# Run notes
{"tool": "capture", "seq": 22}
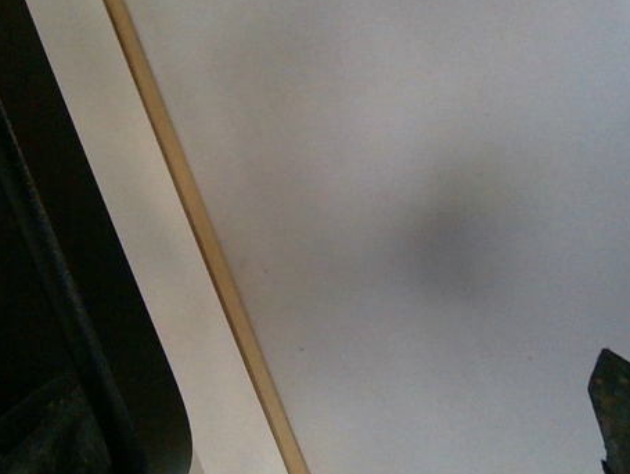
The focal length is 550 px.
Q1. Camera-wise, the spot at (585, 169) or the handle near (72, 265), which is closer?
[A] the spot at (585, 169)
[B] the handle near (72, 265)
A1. B

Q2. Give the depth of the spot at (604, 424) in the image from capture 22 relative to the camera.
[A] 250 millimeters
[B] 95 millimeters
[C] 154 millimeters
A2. B

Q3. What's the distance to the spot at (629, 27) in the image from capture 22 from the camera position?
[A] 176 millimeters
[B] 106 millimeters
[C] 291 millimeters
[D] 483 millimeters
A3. A

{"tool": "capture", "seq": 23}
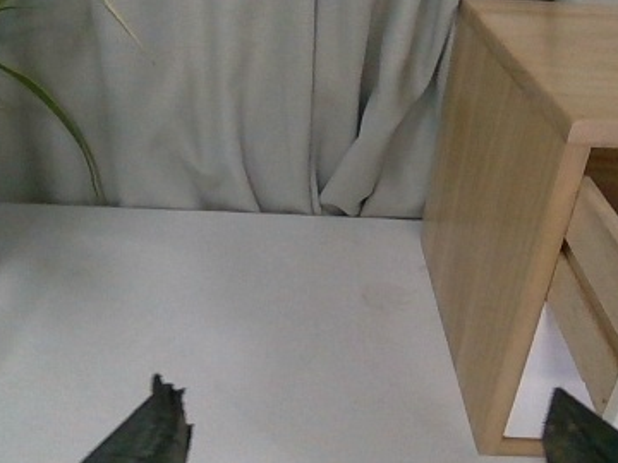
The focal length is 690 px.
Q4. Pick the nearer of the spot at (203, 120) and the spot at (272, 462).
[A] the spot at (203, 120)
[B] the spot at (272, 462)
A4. B

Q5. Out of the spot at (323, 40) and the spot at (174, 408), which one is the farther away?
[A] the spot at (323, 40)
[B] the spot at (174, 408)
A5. A

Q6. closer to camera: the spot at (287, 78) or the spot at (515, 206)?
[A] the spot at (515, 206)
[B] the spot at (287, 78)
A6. A

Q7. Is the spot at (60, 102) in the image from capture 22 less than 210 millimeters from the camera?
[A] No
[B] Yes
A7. B

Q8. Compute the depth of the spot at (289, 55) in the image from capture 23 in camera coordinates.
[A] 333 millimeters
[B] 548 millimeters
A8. B

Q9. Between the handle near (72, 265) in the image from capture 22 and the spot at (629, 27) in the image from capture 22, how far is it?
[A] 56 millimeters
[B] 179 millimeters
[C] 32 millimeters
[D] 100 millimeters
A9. B

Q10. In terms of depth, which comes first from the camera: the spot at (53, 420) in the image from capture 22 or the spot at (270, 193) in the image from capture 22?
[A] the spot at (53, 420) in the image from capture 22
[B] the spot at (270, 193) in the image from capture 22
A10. A

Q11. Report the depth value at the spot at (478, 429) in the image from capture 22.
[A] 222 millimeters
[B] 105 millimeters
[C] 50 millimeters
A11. A

